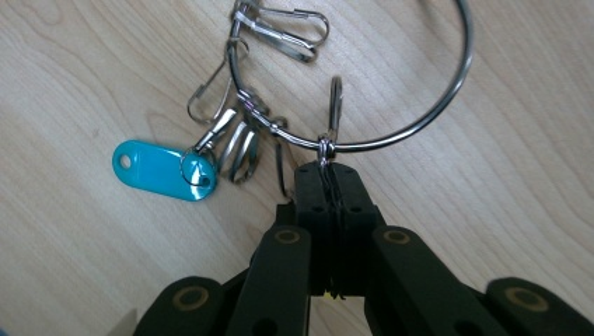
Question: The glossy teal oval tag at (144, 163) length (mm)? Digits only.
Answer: 45

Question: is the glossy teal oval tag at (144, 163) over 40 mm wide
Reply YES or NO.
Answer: NO

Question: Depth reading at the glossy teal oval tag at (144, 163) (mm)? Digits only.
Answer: 130

